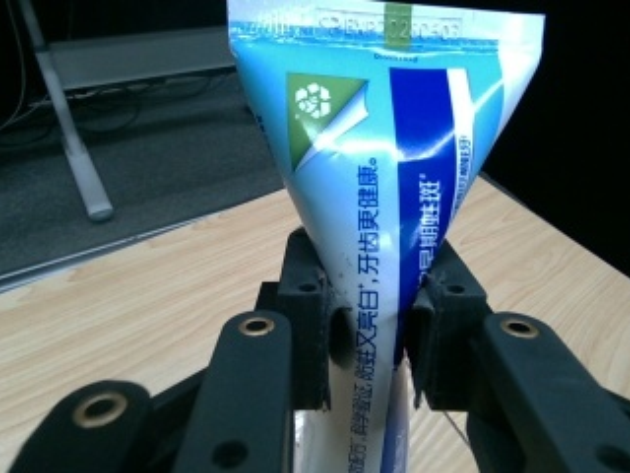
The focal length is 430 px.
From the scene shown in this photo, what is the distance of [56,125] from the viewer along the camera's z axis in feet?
5.354

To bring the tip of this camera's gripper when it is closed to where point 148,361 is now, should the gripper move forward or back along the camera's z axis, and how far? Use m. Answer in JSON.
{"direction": "forward", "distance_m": 0.219}

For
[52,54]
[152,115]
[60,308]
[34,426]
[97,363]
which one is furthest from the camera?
[152,115]

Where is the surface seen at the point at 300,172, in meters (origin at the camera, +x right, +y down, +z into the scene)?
(-0.003, -0.012, 0.082)

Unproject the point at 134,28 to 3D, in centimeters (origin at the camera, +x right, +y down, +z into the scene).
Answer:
(-61.1, -70.6, 145.3)

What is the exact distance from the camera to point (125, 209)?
1352mm

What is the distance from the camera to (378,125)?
79 mm

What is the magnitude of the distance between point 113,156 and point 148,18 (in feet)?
1.599

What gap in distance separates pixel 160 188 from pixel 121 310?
3.790 ft

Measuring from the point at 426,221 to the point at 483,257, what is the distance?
397 millimetres

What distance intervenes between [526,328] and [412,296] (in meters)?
0.022

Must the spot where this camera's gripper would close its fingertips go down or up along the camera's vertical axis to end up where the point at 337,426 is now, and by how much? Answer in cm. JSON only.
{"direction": "down", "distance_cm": 3.4}

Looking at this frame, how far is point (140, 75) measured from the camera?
1.483m

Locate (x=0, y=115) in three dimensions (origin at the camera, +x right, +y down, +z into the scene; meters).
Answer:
(-1.145, -0.442, 1.564)

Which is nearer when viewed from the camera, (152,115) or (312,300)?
(312,300)

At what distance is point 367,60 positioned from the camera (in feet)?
0.267

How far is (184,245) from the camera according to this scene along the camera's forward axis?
42.0 centimetres

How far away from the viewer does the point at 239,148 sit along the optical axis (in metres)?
1.645

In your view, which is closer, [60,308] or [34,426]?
[34,426]

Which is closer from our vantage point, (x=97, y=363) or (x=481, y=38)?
(x=481, y=38)

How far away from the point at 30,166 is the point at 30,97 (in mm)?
334

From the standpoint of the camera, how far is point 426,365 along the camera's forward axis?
8.1 centimetres

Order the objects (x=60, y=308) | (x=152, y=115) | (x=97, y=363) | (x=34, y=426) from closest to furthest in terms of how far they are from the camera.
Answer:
(x=34, y=426), (x=97, y=363), (x=60, y=308), (x=152, y=115)

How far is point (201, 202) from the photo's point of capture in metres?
1.416

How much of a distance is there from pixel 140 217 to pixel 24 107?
0.747 metres

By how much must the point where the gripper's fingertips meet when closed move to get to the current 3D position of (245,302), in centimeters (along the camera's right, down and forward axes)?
(-7.3, 5.1, 26.6)

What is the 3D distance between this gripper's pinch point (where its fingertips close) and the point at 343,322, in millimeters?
28
